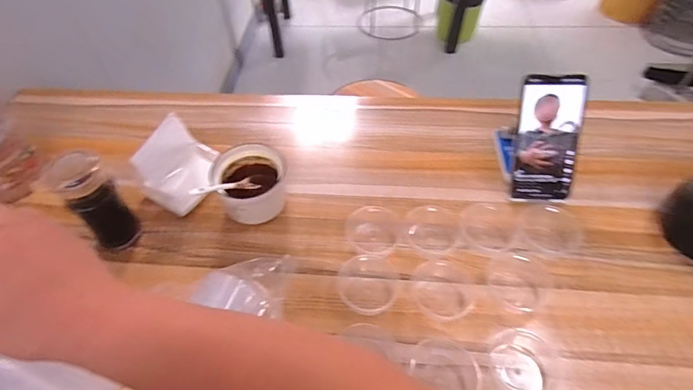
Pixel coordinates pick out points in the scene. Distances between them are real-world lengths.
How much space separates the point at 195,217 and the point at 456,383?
0.385 m

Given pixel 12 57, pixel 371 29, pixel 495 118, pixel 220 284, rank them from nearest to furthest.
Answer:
1. pixel 220 284
2. pixel 495 118
3. pixel 12 57
4. pixel 371 29

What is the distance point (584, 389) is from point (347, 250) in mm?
286

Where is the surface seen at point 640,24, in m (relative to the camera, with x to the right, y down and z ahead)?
(1.517, -0.880, 2.200)

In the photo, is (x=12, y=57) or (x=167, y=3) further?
(x=167, y=3)

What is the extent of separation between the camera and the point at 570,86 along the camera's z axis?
529mm

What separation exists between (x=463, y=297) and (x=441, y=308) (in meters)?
0.030

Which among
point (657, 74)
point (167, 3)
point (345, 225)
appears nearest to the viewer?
point (345, 225)

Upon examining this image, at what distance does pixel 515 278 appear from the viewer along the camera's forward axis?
0.493m

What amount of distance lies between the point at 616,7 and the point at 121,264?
265.6 centimetres

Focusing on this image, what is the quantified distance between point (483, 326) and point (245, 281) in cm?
26.8

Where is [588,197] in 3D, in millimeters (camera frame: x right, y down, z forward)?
(335, 3, 588)

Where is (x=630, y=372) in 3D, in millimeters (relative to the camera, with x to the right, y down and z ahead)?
(289, 181, 437)

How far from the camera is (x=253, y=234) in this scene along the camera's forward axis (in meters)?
0.545

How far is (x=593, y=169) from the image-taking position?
0.618m

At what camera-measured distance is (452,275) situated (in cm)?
49.7

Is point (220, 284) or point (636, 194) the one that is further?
point (636, 194)

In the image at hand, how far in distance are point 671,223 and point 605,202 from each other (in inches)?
2.89

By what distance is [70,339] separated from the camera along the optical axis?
0.761 ft

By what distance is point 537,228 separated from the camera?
0.540m

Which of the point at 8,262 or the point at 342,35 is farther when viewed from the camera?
the point at 342,35

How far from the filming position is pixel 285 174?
60.1 centimetres

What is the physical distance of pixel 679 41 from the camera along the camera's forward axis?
2.065 meters
